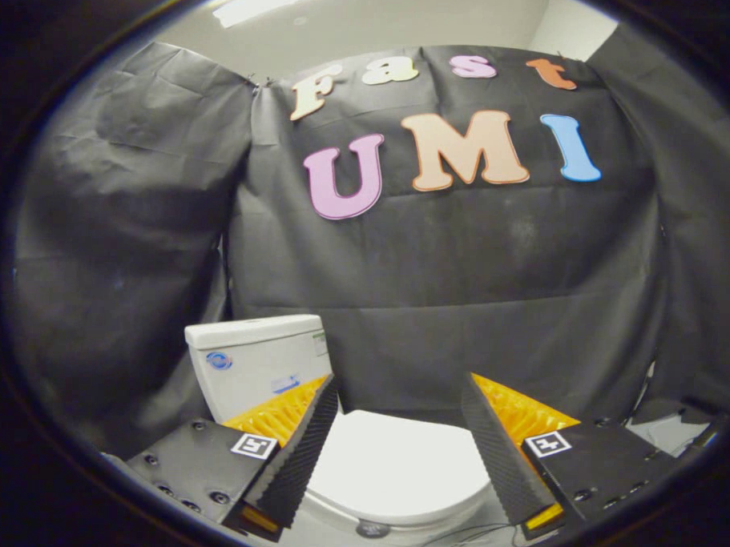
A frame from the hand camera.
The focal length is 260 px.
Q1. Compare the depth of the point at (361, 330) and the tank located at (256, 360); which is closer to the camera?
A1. tank located at (256, 360)

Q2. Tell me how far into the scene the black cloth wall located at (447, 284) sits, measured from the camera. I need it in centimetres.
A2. 68

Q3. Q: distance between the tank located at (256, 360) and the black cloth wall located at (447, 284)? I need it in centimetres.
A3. 51

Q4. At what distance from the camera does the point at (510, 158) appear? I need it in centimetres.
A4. 59

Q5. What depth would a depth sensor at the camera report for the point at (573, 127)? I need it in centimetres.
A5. 50

